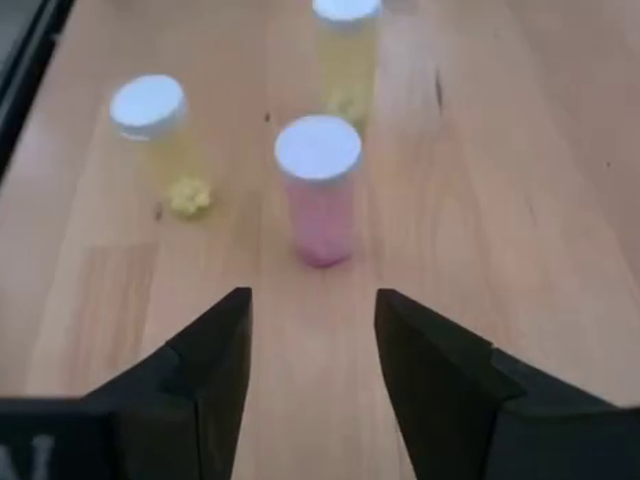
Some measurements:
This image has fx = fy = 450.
From the lens, point (485, 47) is about 25.8 centimetres away.
Checking point (40, 265) against point (77, 432), the farther from the camera turns out to be point (40, 265).
Point (539, 353) lies at a distance from point (411, 224) of about 6.9 centimetres.
The distance between the lens and point (411, 224) is 19.7 centimetres.
